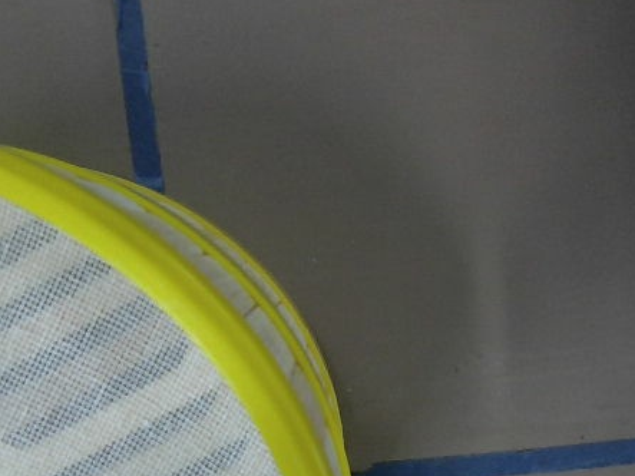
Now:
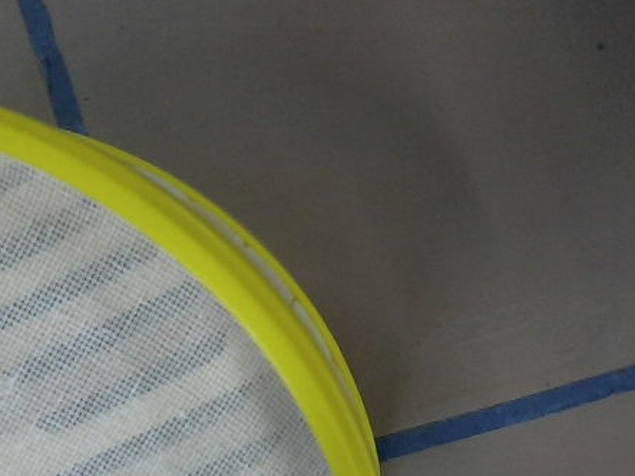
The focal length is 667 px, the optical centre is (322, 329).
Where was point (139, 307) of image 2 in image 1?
moved
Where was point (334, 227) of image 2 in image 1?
[392, 232]
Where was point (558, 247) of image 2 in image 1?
[622, 297]
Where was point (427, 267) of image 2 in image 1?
[482, 293]
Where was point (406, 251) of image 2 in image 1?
[462, 272]
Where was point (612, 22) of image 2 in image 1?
out of view
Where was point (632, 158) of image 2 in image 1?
out of view
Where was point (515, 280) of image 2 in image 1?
[570, 323]
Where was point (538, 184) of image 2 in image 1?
[615, 227]
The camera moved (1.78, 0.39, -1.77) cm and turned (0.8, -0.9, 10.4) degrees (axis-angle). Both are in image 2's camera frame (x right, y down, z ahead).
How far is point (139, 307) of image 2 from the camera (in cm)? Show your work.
Match in image 1: it moved, so can't triangulate
Depth ≈ 17.9 cm
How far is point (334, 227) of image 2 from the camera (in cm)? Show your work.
Match in image 1: (392, 232)
Lens distortion: small
Corrected for the turn = (392, 232) rotated by (-0.8, 0.9, -10.4) degrees = (385, 229)
Parallax in x = 385 − 334 = 51 px
Pixels from centre = 385 − 322 = 63 px
Depth = (focal length × move right − pixels from centre × move ahead) / parallax = (667 × 1.78 − 63 × (-1.77)) / 51 = (1187.26 − (-111.51)) / 51 = 1298.77 / 51 = 25.5 cm
